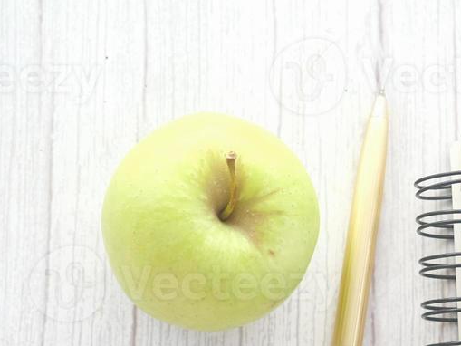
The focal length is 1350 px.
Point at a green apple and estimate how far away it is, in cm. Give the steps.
Pixel: (209, 222)
Edges: (124, 288), (294, 155)
Apparent span = √((294 - 124)² + (288 - 155)²) = 216 px
True span ≈ 6.5 cm
Distance from the camera = focal length × true span / apparent span = 1350 × 6.5 / 216 = 40.6 cm
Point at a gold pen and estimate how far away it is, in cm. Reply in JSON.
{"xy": [350, 337], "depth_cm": 43.4}
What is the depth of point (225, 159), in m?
0.404
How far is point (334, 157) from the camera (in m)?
0.450
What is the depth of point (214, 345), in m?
0.444
